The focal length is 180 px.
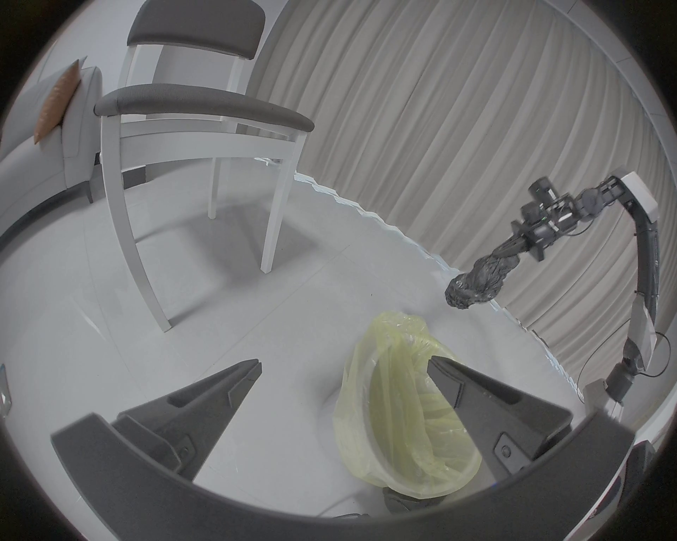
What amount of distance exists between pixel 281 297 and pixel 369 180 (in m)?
1.15

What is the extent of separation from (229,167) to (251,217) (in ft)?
2.41

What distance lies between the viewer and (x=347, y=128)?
1.15m

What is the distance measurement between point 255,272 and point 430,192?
1.19m

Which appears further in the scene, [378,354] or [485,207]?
[485,207]

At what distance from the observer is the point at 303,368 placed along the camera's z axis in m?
0.40

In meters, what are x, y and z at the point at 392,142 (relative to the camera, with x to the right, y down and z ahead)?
(0.374, -0.901, 1.088)

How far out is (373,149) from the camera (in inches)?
45.22

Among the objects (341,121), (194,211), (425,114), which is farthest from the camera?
(341,121)

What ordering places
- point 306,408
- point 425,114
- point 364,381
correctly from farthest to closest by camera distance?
1. point 425,114
2. point 306,408
3. point 364,381

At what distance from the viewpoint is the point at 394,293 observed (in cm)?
76.3

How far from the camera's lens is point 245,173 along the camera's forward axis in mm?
1109

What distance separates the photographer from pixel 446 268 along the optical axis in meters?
1.25

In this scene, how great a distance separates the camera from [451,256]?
123.2 cm

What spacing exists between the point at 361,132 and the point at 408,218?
730 mm

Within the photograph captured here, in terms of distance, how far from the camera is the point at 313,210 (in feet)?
3.44

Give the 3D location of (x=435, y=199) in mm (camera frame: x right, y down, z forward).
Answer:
(661, -491, 1117)

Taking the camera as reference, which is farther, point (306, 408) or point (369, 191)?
point (369, 191)

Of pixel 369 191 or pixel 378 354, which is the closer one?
pixel 378 354

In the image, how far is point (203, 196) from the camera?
729mm

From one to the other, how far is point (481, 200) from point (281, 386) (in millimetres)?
1472

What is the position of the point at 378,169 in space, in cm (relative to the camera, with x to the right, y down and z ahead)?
(28.8, -74.8, 121.5)

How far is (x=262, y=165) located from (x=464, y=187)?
5.159 ft
